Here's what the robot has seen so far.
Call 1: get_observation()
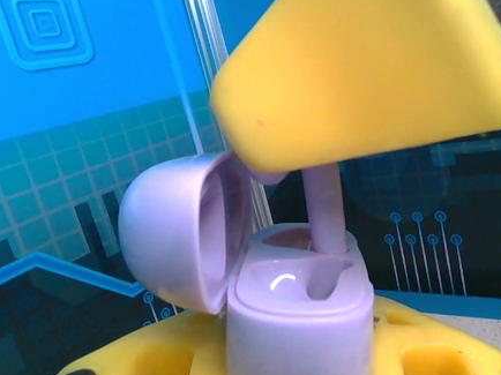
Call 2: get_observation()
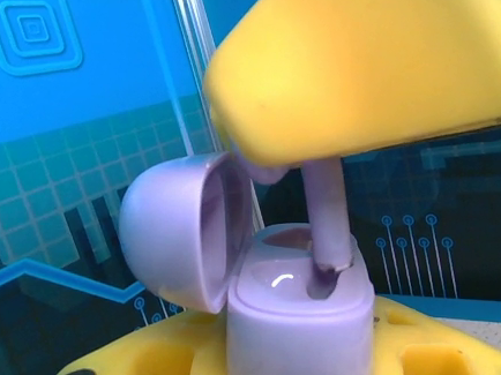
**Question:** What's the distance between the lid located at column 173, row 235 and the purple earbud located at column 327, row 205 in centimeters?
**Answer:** 2.5

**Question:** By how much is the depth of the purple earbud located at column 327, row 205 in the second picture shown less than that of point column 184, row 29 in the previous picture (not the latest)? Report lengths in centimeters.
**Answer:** 71.0

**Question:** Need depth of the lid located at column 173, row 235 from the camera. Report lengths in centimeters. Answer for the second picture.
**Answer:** 7.4

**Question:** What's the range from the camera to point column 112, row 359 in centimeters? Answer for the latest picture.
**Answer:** 8.2

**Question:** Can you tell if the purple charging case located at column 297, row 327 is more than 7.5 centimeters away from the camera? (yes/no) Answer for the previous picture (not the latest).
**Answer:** no

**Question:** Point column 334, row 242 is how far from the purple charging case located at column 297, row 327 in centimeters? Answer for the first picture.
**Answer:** 2.3

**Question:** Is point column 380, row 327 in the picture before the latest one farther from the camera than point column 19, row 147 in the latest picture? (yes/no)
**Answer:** no

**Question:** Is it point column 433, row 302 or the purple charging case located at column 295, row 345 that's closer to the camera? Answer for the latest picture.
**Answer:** purple charging case located at column 295, row 345

